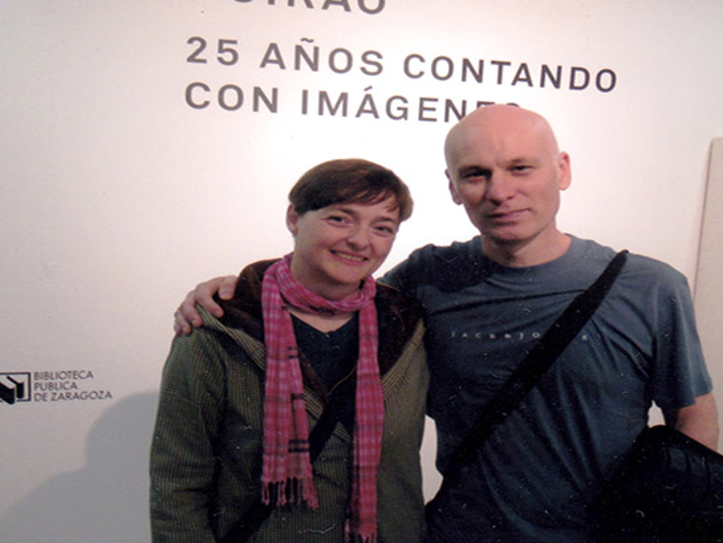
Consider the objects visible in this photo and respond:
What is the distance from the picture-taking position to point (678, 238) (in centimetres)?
255

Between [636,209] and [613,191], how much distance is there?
130 mm

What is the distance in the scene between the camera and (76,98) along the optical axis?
2214 millimetres

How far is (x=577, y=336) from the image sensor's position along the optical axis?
1322mm

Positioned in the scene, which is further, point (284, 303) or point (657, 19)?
point (657, 19)

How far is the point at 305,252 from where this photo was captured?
1.33 meters

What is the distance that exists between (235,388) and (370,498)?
0.35 m

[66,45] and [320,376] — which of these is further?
[66,45]

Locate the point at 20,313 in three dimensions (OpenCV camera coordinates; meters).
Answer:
(-1.16, 0.15, 2.29)

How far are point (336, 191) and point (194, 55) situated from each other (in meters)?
1.19

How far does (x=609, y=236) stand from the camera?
250cm

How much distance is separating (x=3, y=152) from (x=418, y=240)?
1432mm

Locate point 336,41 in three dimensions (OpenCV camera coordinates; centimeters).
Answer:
(-8, -80, 223)

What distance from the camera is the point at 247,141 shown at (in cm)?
223

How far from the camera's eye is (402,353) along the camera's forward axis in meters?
1.38

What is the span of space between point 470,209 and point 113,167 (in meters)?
1.40

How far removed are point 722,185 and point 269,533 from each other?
7.19ft

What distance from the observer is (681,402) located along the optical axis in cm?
134

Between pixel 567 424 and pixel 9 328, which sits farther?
pixel 9 328

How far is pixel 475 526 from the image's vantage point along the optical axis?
4.51 feet

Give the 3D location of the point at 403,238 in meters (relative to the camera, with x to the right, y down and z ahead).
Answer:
(0.16, -0.12, 2.34)
